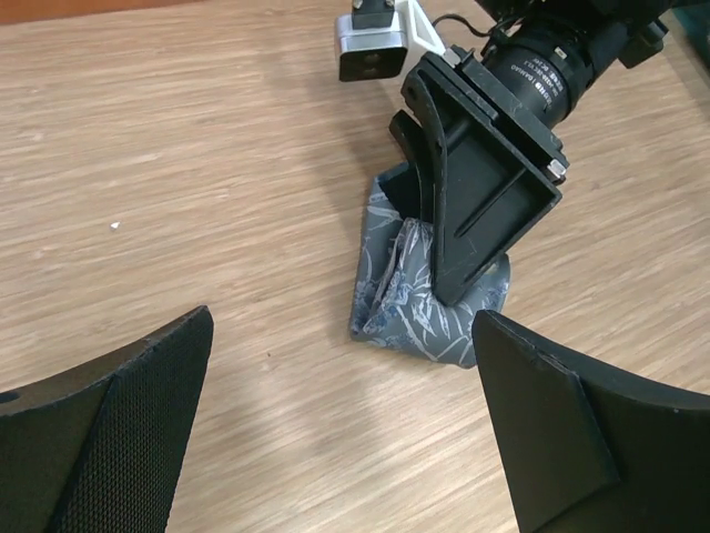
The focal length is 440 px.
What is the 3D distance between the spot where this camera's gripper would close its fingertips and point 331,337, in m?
0.11

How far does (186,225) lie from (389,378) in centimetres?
14.9

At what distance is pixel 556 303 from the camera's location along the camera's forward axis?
30.5 cm

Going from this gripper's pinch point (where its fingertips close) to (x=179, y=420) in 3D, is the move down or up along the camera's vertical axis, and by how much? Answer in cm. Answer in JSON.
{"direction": "down", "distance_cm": 2.4}

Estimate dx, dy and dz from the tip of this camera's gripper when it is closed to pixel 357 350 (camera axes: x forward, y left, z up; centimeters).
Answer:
(10.8, -0.4, -3.0)

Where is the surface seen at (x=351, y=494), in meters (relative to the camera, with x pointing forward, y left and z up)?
(0.230, 0.003, -0.120)

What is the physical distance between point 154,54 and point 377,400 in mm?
267

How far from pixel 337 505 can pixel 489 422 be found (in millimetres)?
103

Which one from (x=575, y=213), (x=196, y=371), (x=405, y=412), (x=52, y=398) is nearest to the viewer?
(x=52, y=398)

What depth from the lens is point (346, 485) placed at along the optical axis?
23.0cm

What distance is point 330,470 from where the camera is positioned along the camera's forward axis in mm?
231

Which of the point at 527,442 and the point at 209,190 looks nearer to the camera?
the point at 527,442

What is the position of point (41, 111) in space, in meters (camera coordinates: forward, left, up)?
(0.256, 0.187, 0.094)

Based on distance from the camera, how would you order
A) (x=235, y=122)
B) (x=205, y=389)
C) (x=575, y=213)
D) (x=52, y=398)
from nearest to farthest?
(x=52, y=398) → (x=205, y=389) → (x=235, y=122) → (x=575, y=213)

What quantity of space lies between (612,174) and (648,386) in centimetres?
34.0

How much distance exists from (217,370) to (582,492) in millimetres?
191

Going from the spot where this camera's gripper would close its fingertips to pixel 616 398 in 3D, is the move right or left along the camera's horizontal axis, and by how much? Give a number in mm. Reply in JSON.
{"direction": "right", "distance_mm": 49}

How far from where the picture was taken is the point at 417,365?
26.3 cm

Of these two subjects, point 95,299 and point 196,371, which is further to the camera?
point 95,299

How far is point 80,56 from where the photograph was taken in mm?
275

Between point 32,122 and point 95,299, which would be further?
point 32,122

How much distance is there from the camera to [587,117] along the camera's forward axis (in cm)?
38.2

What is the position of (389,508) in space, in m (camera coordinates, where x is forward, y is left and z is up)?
(0.232, -0.018, -0.128)

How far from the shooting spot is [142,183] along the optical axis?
25.7 centimetres

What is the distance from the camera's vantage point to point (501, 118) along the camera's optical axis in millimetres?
225

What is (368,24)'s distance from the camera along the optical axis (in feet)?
0.79

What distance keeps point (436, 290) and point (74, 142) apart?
0.23 meters
